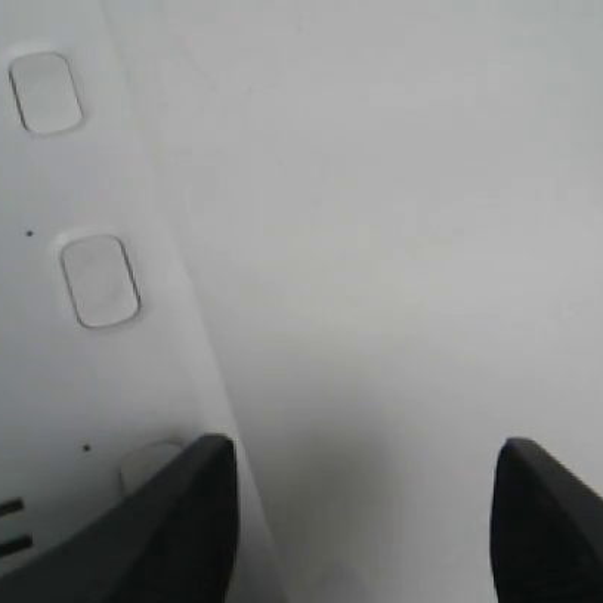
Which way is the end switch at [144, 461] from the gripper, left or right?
left
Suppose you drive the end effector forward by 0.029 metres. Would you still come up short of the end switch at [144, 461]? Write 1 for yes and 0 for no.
0
